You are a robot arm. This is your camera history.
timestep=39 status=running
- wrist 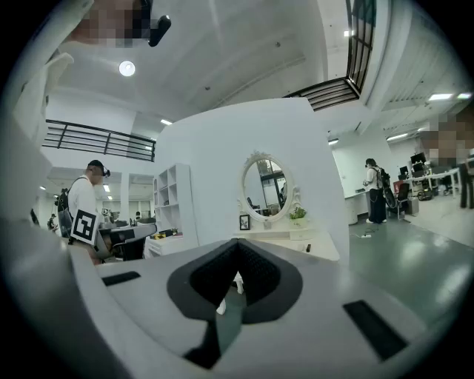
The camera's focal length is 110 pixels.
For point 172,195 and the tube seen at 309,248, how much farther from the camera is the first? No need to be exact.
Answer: 1.1m.
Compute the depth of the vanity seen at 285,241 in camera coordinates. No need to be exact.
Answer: 0.9m.
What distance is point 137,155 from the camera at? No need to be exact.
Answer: 2.9m.
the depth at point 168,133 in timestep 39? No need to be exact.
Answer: 2.7m.
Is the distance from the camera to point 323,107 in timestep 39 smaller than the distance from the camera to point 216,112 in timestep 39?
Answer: No.
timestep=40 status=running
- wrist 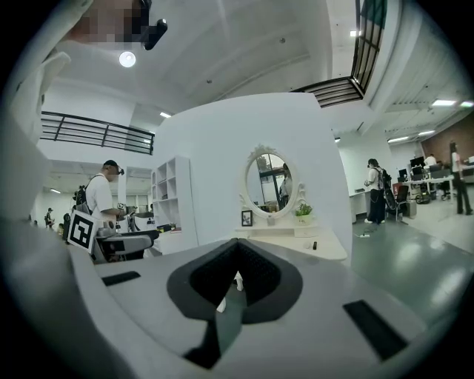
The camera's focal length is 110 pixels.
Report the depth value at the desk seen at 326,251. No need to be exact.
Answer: 0.5m.
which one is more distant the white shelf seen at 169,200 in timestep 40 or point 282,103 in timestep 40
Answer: The white shelf seen at 169,200 in timestep 40.
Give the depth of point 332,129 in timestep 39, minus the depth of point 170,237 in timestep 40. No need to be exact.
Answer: 1.0m.
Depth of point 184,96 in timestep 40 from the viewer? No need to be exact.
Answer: 4.1m.
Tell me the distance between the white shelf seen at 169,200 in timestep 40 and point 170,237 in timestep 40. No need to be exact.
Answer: 0.6m.
